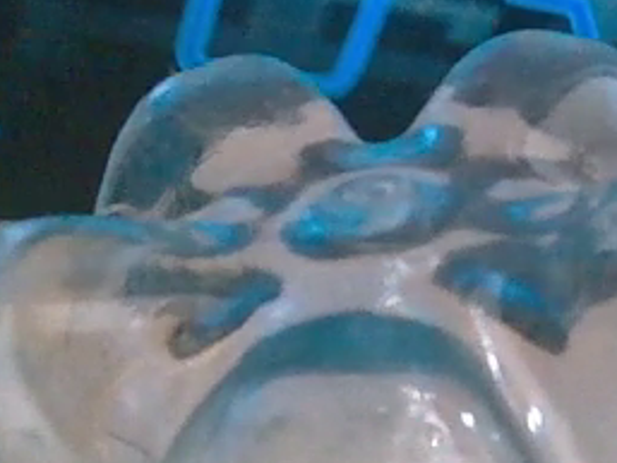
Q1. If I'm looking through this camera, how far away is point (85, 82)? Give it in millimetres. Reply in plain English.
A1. 630 mm or so.

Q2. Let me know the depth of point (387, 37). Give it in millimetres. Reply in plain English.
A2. 660 mm from the camera.

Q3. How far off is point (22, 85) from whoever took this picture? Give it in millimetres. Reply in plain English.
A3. I'd say 619 mm.

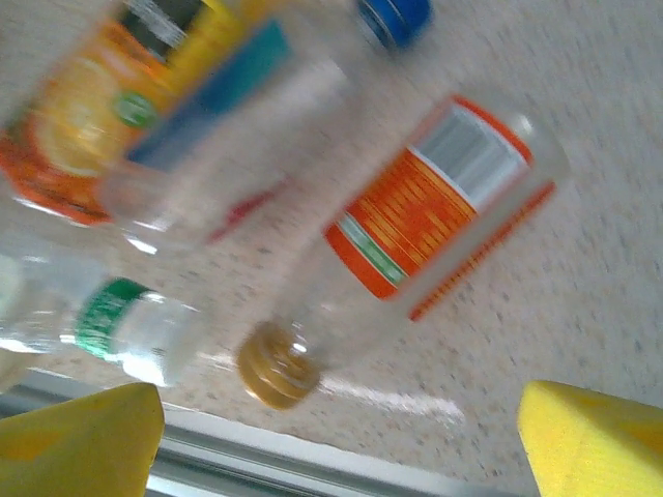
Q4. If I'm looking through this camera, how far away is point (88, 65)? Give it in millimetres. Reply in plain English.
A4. 168 mm or so.

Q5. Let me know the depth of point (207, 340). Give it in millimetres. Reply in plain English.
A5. 223 mm from the camera.

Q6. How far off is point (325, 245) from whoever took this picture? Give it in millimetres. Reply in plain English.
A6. I'd say 166 mm.

